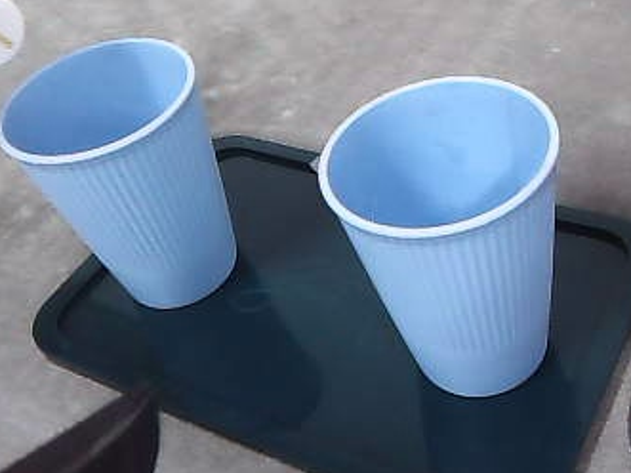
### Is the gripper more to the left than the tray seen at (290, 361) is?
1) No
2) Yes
1) No

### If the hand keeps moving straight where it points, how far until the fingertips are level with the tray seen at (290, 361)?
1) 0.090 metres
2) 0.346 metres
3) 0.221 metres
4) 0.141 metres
3) 0.221 metres

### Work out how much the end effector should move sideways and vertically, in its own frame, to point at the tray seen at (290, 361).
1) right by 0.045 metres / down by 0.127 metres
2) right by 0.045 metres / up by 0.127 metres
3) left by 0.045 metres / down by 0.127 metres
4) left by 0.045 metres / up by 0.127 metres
3) left by 0.045 metres / down by 0.127 metres

